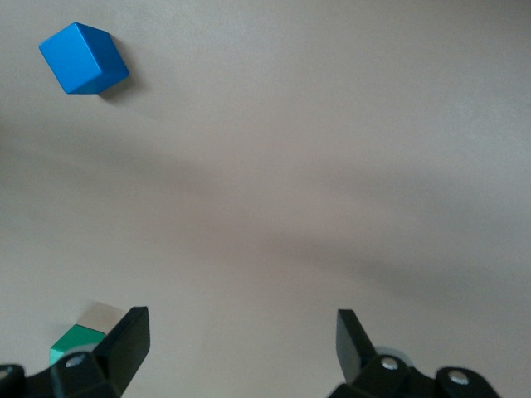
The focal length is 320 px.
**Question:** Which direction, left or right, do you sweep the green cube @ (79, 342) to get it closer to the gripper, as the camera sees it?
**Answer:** Right

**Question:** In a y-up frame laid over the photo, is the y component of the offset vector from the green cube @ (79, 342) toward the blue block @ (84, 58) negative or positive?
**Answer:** Positive

